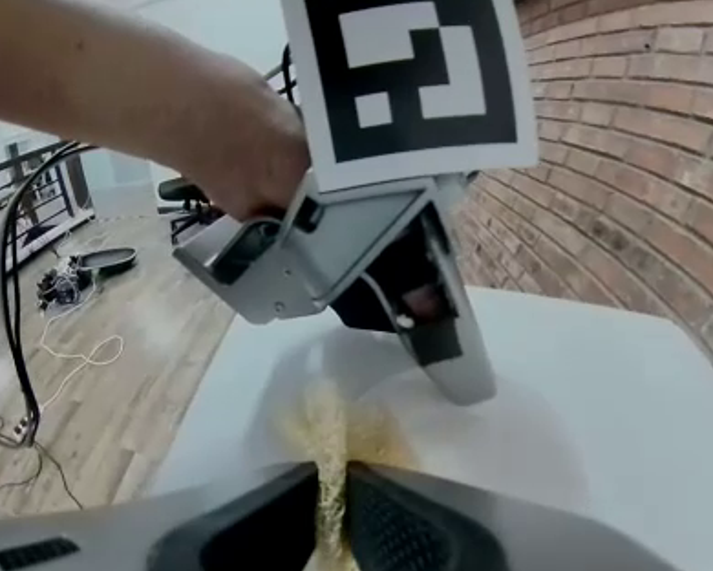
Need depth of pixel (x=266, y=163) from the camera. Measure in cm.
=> approx. 11.6 centimeters
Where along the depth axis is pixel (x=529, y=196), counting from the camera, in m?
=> approx. 0.765 meters
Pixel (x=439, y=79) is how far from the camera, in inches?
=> approx. 3.2 inches
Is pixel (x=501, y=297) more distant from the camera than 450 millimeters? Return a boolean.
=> false
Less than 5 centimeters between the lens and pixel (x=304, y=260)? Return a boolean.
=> false
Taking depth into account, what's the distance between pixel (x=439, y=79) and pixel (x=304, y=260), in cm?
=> approx. 8.1 centimeters
